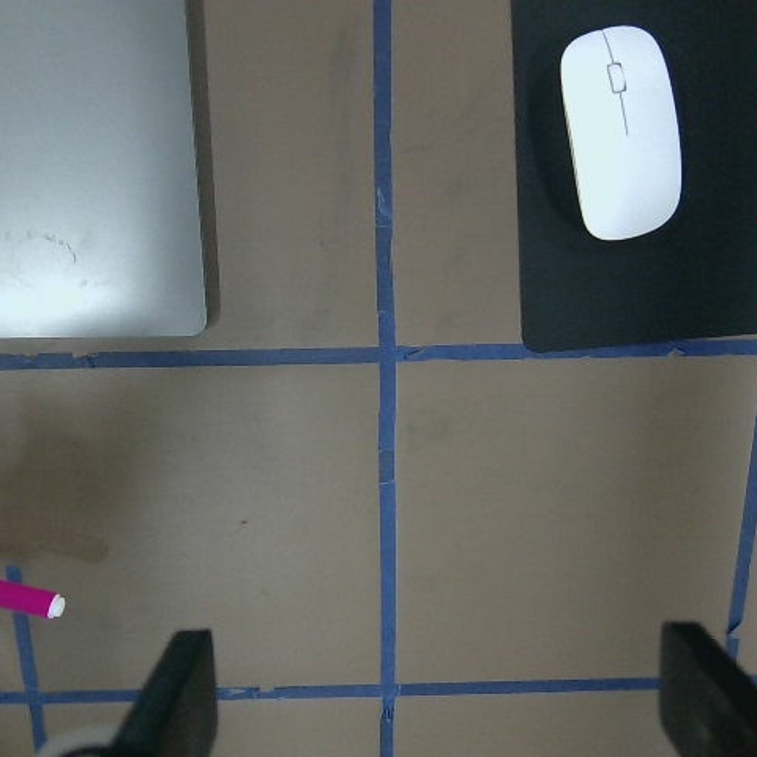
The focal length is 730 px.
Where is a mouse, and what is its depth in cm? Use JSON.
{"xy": [615, 74], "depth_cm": 38.6}
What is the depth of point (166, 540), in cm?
47.6
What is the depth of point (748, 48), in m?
0.405
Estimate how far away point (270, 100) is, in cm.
40.7
